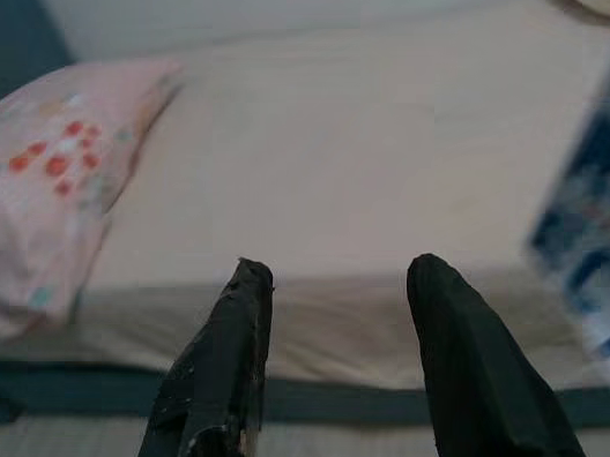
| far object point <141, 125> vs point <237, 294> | Point <141, 125> |
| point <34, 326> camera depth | 67.5 centimeters |
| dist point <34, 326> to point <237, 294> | 71.1 centimeters |
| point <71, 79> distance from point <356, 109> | 53.7 centimeters |
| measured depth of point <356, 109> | 86.1 centimeters |
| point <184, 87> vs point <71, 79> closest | Point <71, 79> |
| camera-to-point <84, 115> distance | 80.9 centimeters |
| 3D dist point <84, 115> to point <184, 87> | 30.7 centimeters |
